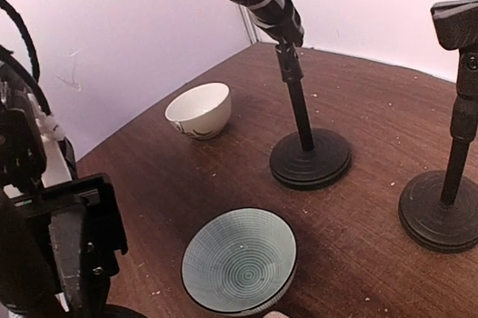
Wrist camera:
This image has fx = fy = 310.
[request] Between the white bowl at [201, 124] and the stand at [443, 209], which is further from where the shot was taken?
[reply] the white bowl
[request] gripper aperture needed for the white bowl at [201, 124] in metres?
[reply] roughly 0.114 meters
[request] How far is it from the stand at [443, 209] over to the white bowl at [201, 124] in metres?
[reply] roughly 0.368 meters
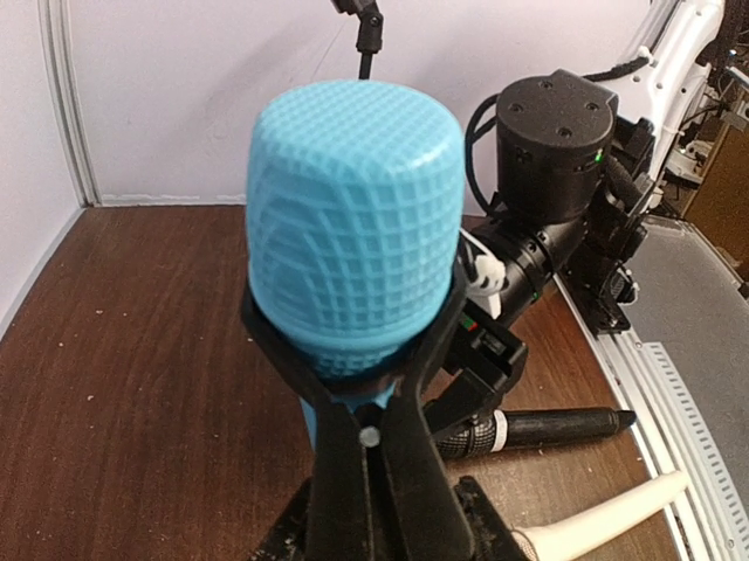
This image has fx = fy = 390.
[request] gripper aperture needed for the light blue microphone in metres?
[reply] roughly 0.050 meters
